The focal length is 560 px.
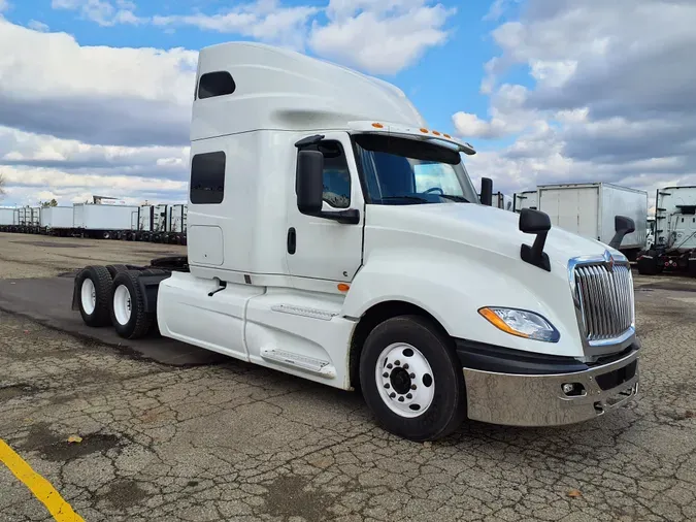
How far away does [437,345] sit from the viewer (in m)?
4.16

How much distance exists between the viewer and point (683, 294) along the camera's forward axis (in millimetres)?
15492

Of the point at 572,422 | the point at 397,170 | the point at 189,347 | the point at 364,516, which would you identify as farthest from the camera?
the point at 189,347

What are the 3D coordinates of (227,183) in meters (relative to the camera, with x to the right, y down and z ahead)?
(-1.31, -0.85, 6.13)

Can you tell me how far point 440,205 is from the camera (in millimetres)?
5004

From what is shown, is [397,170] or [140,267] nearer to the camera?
[397,170]

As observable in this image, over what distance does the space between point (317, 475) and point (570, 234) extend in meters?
2.86

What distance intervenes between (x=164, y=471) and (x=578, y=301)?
10.1ft

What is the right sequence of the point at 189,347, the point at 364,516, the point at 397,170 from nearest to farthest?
the point at 364,516
the point at 397,170
the point at 189,347

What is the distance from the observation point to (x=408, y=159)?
532cm

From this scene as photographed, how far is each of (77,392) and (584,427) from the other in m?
4.70

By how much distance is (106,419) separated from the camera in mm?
4750

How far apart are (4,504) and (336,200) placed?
329 cm

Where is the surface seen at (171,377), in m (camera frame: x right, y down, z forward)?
(-1.91, 1.26, 6.11)

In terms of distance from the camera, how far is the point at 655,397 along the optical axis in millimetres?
5691

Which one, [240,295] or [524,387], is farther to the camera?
[240,295]

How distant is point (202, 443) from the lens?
4.28 metres

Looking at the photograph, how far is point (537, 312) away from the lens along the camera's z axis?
3945 millimetres

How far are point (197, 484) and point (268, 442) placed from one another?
79 centimetres

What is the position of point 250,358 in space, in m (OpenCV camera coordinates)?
(-0.99, 0.98, 5.69)

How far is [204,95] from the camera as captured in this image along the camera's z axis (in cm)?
652

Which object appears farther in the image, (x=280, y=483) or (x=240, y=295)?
(x=240, y=295)

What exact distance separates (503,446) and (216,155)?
13.8 feet
